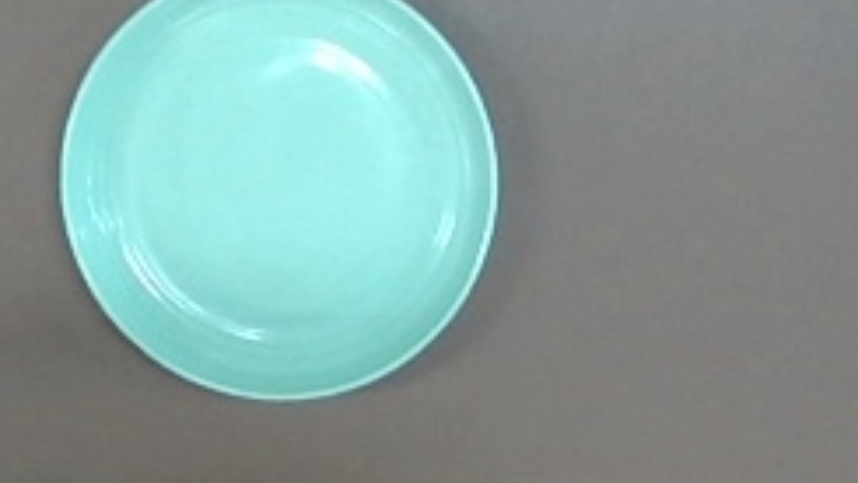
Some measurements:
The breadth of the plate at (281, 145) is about 19.7 centimeters.
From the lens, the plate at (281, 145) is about 63.1 centimeters away.
